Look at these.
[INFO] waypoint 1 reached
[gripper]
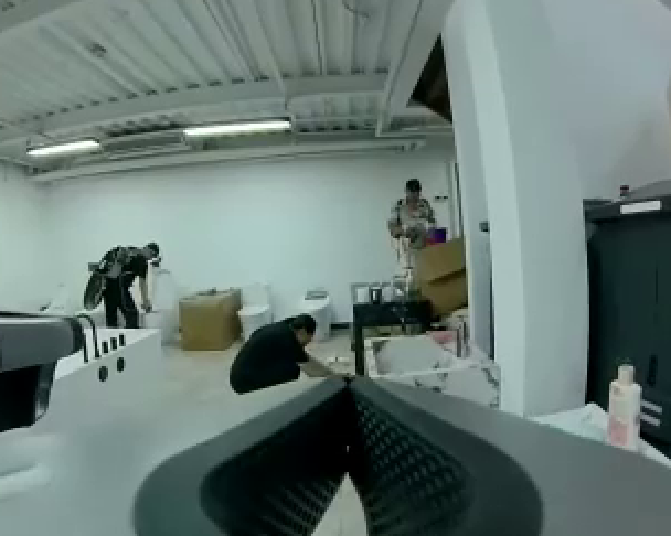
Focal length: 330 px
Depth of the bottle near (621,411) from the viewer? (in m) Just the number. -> 0.49
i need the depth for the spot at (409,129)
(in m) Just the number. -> 4.05
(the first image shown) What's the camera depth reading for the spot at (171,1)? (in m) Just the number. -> 1.73
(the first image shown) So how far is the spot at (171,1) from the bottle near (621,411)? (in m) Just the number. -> 2.94
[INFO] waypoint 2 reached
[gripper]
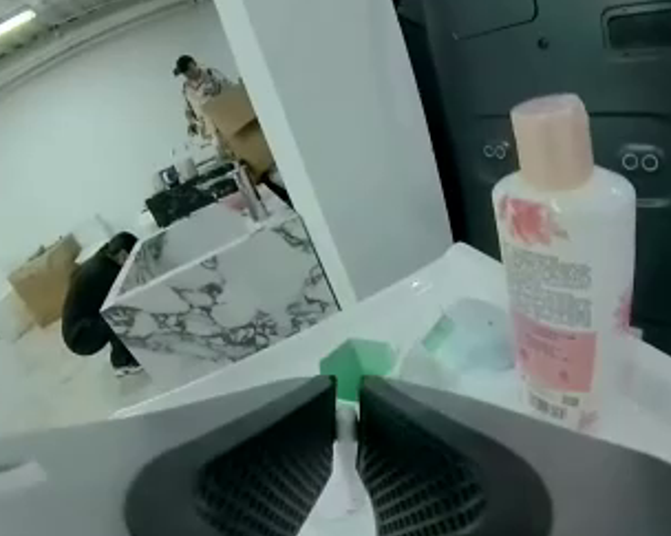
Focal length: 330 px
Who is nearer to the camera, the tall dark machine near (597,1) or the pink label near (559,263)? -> pink label
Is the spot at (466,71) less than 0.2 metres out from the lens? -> No.
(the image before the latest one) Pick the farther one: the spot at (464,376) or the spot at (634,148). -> spot at (634,148)
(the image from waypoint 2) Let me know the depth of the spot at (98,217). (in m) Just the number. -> 3.51
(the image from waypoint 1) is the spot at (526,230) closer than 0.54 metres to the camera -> No.
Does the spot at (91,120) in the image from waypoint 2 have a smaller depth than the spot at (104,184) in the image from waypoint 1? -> Yes.
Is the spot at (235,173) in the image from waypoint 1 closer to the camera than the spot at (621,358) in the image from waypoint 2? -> No.
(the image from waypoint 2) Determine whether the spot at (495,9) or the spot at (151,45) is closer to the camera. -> spot at (495,9)
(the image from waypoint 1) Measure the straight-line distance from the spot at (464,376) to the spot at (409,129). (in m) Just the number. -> 3.71
